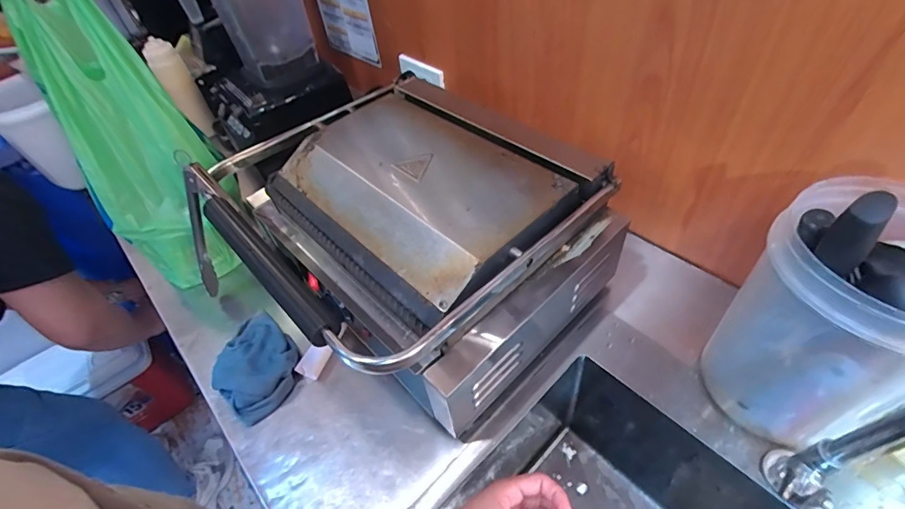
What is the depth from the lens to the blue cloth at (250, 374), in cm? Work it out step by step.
Edge pixels: (225, 399), (289, 336)
Physical span across the view ≈ 11.7 cm
Apparent span = √((289 − 225)² + (399 − 336)²) = 90 px
Focal length ≈ 430 px
Distance from the camera = focal length × physical span ÷ apparent span = 430 × 11.7 ÷ 90 = 55.9 cm
